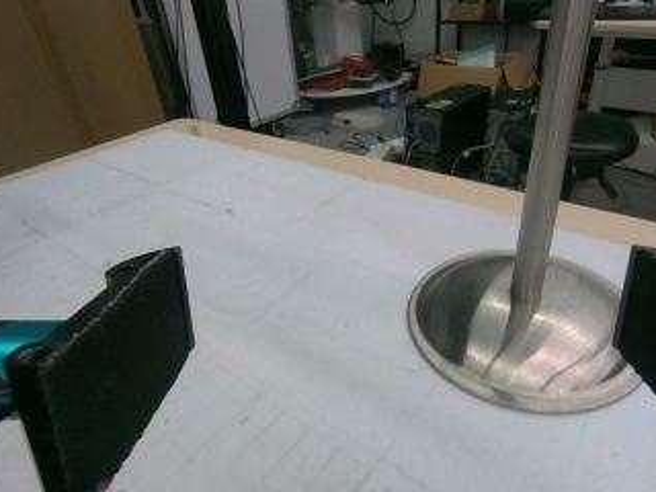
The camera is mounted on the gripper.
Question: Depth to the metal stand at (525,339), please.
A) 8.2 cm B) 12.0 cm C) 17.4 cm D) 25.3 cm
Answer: D) 25.3 cm

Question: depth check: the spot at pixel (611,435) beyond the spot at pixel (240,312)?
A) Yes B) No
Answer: B) No

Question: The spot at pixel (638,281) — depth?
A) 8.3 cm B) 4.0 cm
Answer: A) 8.3 cm

